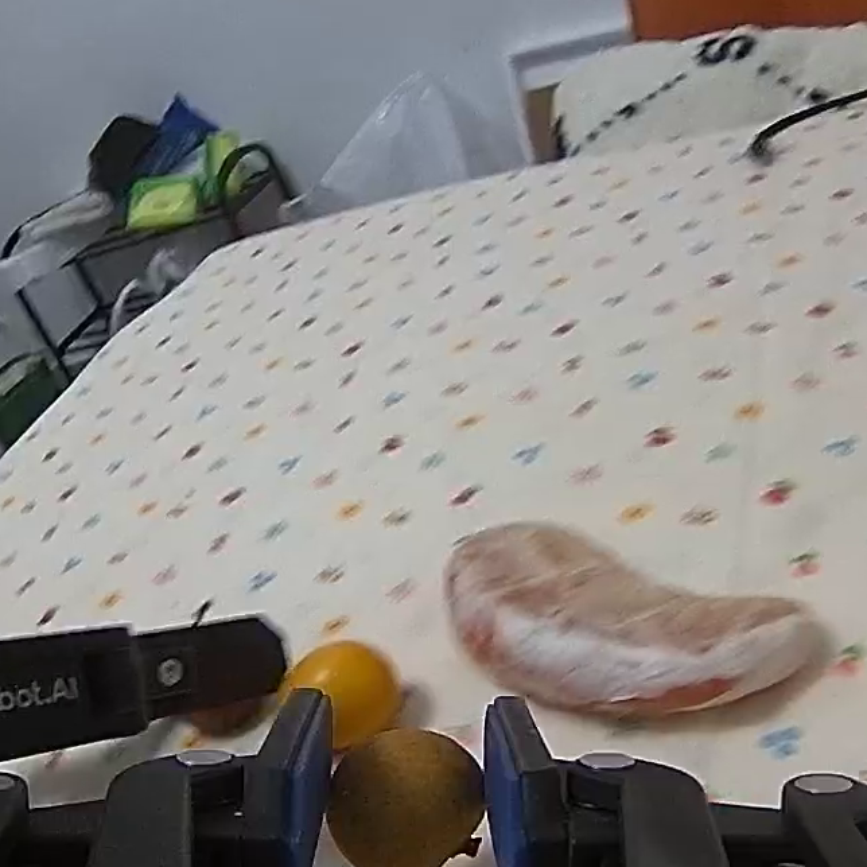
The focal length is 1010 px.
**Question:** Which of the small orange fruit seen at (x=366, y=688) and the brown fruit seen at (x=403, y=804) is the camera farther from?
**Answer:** the small orange fruit

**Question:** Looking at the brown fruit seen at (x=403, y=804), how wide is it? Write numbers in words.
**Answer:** two centimetres

